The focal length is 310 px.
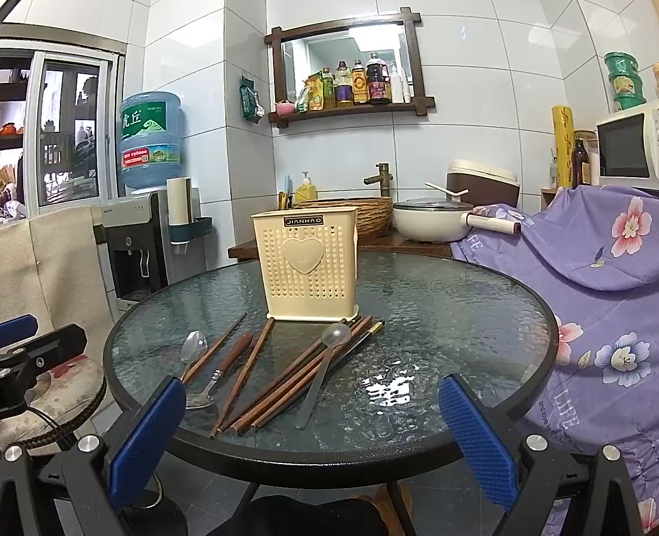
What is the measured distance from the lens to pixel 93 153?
3.367ft

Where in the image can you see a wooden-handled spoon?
(236, 351)

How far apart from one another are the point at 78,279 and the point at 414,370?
1.237m

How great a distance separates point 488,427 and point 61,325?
51.52 inches

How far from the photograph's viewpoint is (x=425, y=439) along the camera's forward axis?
0.673 ft

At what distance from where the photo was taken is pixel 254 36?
121.1cm

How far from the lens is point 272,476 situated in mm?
191

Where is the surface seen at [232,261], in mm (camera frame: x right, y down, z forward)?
(-394, -27, 1228)

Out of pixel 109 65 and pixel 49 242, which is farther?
pixel 109 65

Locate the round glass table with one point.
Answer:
(454, 314)

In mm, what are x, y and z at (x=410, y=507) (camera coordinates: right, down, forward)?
(246, 681, 686)

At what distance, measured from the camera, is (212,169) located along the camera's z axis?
1.154 metres

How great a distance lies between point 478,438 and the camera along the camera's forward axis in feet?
0.249

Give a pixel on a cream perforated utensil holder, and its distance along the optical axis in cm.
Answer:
(311,268), 42.5 cm

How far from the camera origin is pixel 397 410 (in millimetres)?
248

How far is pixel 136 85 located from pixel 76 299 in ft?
3.402

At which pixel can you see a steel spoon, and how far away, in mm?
(193, 347), 342 mm

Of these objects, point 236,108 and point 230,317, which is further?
point 236,108

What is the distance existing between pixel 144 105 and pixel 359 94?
2.929 feet

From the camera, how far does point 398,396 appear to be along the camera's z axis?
0.268 m

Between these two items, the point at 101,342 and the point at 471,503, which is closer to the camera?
the point at 471,503
